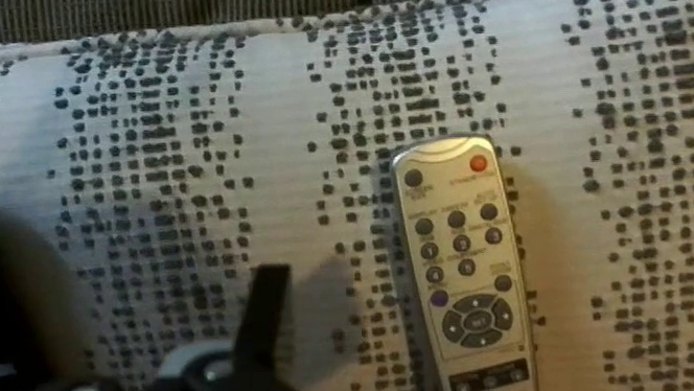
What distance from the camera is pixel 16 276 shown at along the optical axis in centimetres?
35.9

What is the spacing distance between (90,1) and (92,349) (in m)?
0.266

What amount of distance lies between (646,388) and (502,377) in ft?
0.252

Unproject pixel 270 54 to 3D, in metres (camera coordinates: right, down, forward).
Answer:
(-0.036, -0.066, 0.360)

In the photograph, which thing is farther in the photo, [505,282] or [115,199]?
[115,199]

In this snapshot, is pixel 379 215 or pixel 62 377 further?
pixel 62 377

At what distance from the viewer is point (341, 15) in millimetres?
380

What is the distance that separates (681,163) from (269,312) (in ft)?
0.847

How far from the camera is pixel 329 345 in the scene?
35.0 centimetres

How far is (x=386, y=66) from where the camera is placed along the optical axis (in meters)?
0.351

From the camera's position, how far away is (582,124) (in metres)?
0.338

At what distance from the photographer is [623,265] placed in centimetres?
34.1

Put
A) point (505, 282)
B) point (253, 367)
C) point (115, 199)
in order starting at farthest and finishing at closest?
point (115, 199) → point (505, 282) → point (253, 367)

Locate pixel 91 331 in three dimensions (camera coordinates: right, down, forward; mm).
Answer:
(-120, 64, 361)

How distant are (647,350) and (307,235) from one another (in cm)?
16.5

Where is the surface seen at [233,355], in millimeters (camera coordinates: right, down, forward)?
(-18, 25, 120)

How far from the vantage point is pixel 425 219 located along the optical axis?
31.9 centimetres

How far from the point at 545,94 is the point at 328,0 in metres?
0.218

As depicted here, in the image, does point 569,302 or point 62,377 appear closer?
point 569,302

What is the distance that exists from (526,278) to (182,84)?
180 mm

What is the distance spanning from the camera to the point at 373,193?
33.9cm

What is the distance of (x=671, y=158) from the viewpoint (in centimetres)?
33.7

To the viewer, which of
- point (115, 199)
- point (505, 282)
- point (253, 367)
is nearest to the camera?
point (253, 367)
